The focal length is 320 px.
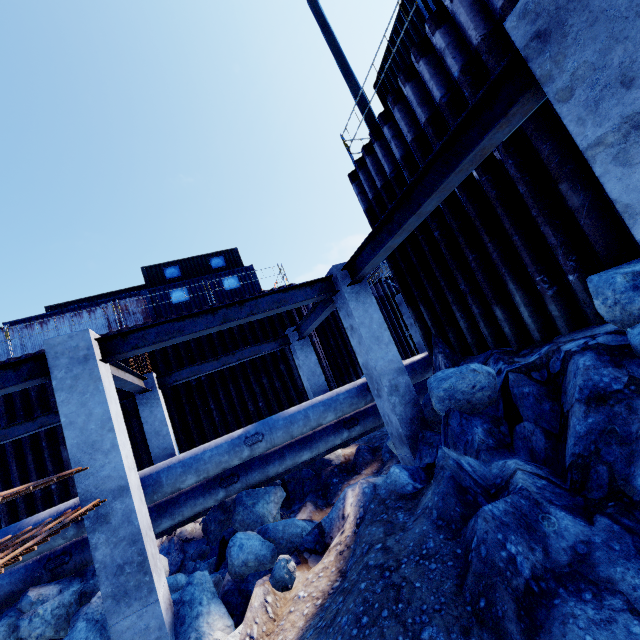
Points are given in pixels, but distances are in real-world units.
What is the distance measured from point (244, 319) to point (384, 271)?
51.2 feet

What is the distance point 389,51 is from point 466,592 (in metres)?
11.6

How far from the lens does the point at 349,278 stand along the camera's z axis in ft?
21.8

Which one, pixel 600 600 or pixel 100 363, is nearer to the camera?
pixel 600 600

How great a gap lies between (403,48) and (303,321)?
7871mm

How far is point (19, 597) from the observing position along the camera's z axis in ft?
19.2

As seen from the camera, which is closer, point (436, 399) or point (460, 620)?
point (460, 620)

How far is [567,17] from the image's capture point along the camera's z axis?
7.31 ft

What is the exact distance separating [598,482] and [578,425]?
56cm

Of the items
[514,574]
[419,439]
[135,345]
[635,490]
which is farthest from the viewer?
[419,439]

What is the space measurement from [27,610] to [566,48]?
33.6 ft

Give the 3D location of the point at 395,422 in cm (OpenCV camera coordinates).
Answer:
(145, 197, 615)

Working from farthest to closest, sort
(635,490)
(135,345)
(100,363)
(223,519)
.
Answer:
1. (223,519)
2. (135,345)
3. (100,363)
4. (635,490)

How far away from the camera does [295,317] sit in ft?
53.7

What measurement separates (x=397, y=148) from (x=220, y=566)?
9994 mm

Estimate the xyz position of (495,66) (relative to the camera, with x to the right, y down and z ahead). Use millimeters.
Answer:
(2744, -3964, 5004)

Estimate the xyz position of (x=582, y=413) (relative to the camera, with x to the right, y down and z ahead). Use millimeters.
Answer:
(2701, 962, 3293)

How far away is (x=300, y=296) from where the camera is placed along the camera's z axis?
652cm

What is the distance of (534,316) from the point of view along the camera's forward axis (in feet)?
18.6

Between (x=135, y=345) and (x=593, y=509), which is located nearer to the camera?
(x=593, y=509)

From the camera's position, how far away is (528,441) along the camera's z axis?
160 inches

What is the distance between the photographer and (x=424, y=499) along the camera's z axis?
410 centimetres

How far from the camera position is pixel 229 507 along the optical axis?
25.0ft
